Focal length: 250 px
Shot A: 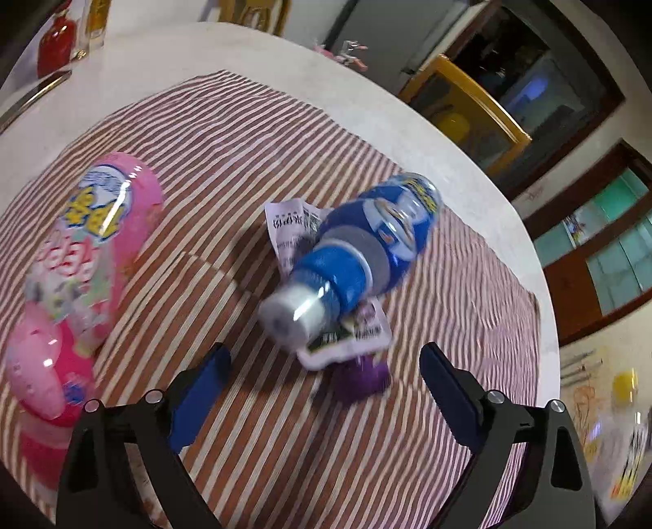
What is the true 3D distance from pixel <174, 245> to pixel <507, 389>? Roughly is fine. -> Approx. 11 inches.
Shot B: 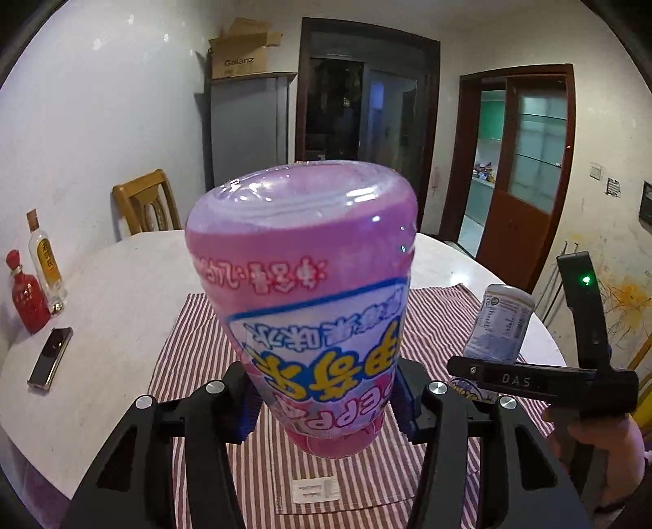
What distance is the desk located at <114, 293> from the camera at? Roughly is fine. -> Approx. 17 inches.
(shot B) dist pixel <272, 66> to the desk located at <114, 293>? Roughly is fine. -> Approx. 99 inches.
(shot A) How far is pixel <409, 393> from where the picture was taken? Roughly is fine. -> Approx. 5 inches.
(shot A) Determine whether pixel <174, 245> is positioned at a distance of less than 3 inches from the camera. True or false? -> False.
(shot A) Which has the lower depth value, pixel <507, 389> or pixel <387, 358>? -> Pixel <387, 358>.
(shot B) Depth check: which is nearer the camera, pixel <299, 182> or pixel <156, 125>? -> Pixel <299, 182>.
